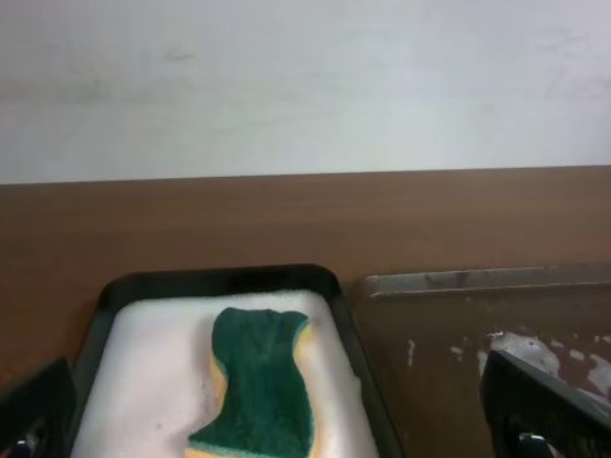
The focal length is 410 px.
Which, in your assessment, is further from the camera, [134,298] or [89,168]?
[89,168]

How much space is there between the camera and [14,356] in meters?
0.301

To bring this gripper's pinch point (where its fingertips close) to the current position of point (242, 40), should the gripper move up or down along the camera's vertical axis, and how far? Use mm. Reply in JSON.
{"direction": "up", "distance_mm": 278}

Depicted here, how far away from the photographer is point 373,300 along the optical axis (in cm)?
38.3

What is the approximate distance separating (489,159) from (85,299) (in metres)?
0.620

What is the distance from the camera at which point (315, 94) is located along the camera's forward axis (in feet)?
1.912

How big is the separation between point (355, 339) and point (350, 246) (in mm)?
181

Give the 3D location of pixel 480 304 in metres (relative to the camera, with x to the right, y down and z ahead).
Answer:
(0.159, 0.069, 0.386)

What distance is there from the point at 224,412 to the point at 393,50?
51.5 cm

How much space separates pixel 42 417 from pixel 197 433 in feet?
0.534

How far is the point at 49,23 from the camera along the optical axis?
478mm

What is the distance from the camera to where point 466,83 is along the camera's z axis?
61.6cm

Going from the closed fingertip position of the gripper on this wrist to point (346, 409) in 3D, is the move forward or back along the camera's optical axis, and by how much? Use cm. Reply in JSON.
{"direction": "forward", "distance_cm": 16.5}

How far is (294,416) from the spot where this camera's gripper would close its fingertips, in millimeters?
159

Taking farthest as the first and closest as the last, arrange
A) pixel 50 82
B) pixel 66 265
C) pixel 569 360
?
pixel 50 82 > pixel 66 265 > pixel 569 360

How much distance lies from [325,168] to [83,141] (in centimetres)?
35.0

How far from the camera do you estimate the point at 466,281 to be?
40.6cm

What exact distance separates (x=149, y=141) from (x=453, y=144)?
0.461 meters

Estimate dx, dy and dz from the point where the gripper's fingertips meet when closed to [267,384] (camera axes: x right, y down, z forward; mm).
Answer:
(-17, 63, 160)

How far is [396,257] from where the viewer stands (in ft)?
1.481

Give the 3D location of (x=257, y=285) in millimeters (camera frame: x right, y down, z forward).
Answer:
(-42, 49, 355)

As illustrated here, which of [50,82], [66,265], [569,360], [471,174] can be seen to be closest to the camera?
[569,360]

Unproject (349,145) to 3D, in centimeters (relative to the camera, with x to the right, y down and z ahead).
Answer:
(6.5, -12.6, 63.0)

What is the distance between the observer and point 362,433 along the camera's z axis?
0.807 feet

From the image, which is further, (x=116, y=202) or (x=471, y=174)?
(x=471, y=174)

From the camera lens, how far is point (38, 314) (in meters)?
0.342

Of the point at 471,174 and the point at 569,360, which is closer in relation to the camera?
the point at 569,360
